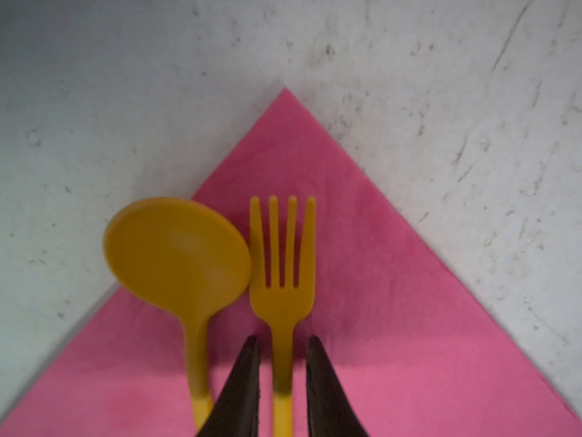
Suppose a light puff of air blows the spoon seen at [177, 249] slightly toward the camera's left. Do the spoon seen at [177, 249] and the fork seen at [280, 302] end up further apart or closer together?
Further apart.
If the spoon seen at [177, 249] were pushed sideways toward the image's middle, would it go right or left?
Right.
